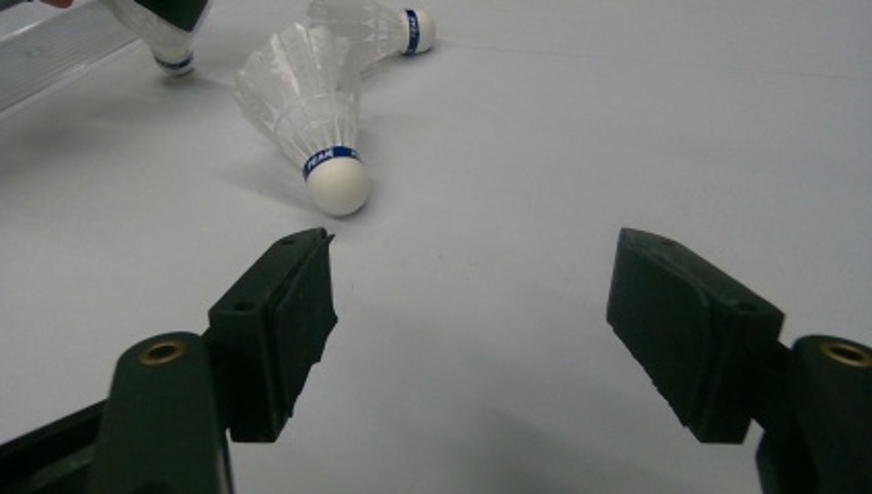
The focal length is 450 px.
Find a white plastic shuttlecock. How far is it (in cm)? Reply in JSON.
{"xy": [299, 77], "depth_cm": 18.9}
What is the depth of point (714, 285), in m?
0.07
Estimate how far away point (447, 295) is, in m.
0.16
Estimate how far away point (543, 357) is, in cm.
14.0
